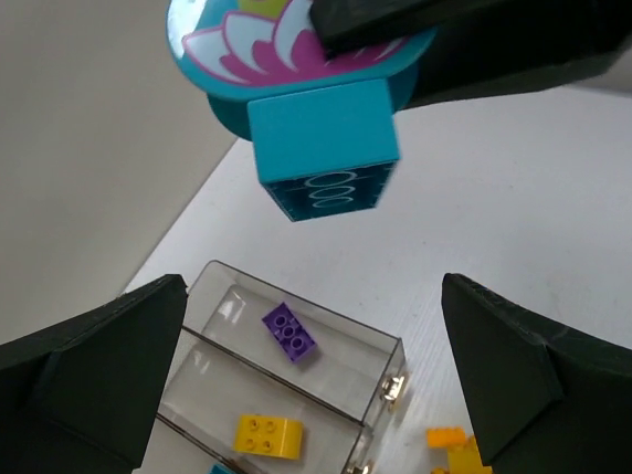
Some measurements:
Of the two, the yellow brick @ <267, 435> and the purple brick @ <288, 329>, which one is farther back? The purple brick.
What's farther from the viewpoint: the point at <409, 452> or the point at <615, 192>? The point at <615, 192>.
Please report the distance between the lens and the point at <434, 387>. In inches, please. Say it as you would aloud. Sixteen inches.
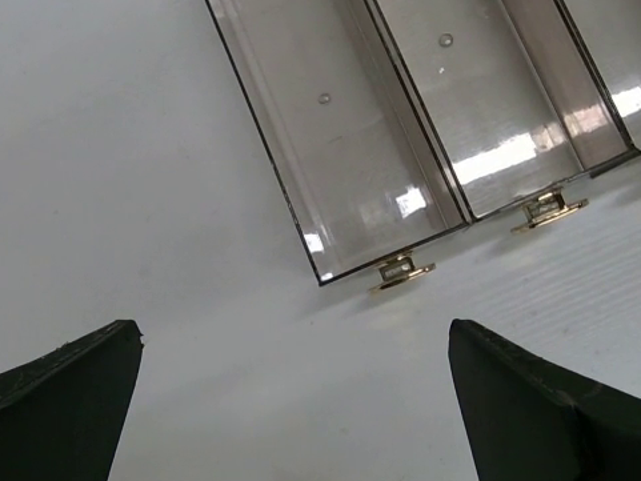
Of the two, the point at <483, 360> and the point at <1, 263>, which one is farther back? The point at <1, 263>.
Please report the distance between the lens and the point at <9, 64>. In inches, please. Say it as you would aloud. Fourteen inches.
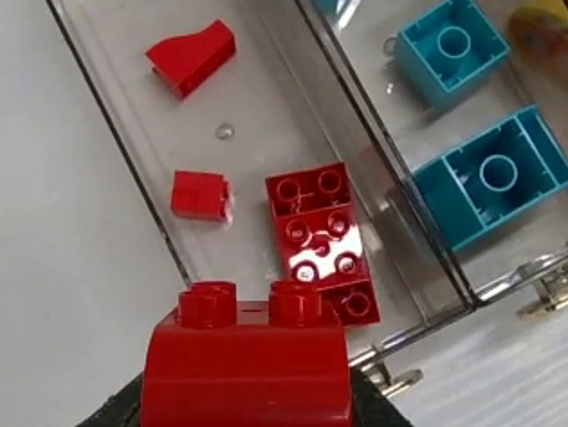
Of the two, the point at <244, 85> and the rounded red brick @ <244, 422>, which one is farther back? The point at <244, 85>.
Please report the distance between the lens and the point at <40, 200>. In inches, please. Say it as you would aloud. Twelve inches.
